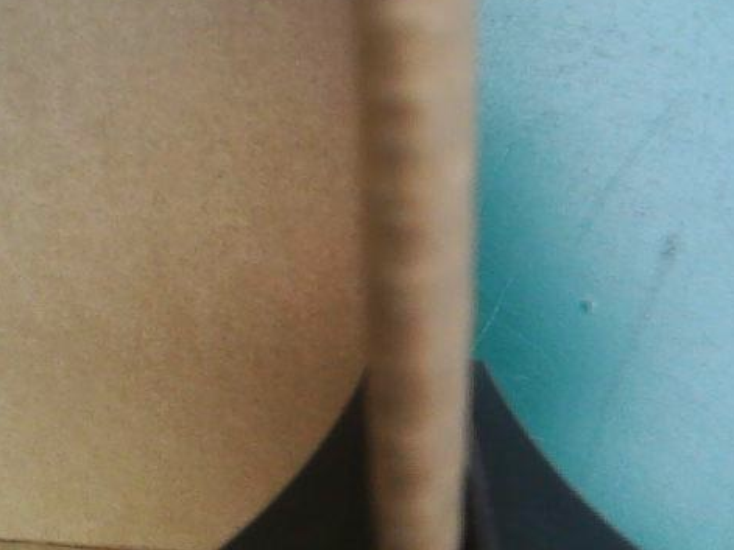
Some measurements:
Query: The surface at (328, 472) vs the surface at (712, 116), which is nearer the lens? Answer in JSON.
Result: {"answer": "surface at (328, 472)"}
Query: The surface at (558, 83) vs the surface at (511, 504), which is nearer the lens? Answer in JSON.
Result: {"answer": "surface at (511, 504)"}
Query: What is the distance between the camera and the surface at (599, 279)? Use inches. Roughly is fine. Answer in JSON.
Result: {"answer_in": 12}
